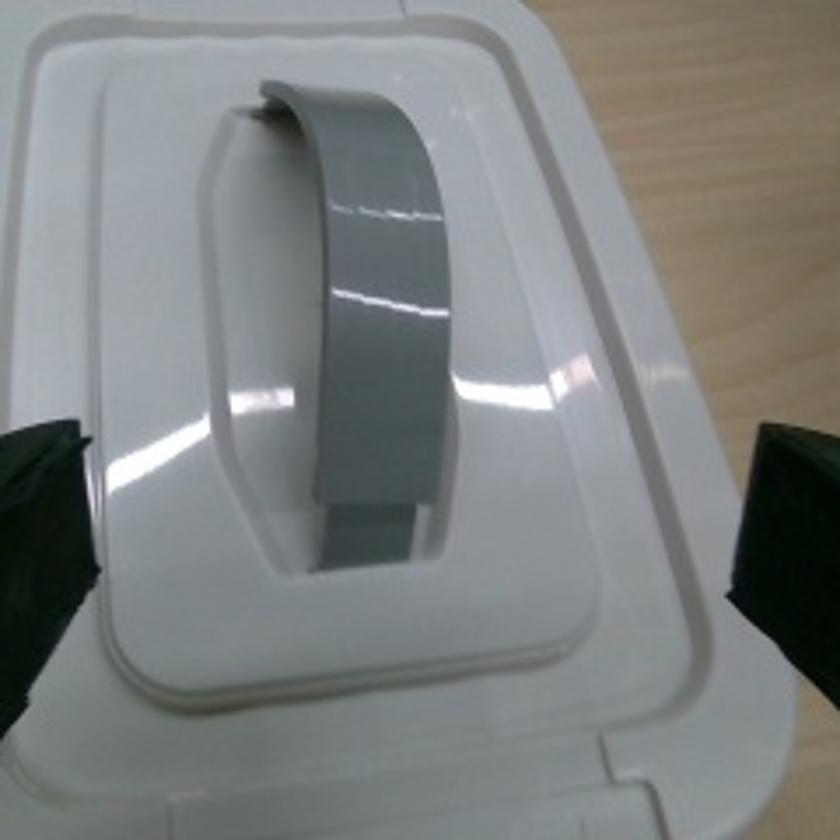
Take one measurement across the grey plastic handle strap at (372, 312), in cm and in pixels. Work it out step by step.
True span: about 9.6 cm
Edges: (346, 94), (402, 559)
Span in the image = sqrt((402 - 346)^2 + (559 - 94)^2) = 468 px
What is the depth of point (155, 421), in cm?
16.0
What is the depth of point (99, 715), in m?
0.135
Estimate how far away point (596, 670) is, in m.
0.149
